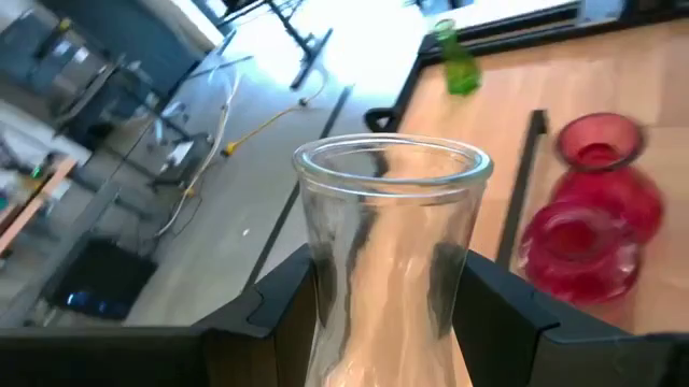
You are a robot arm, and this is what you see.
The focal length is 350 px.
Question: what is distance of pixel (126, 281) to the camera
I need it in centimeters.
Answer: 257.0 cm or so.

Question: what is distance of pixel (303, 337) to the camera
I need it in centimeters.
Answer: 8.0 cm or so.

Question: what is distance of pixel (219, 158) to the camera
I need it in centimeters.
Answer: 305.1 cm or so.

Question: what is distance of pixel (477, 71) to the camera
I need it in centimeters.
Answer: 62.7 cm or so.

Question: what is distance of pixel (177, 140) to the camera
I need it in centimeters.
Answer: 354.2 cm or so.

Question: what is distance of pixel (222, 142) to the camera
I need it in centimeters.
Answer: 318.9 cm or so.

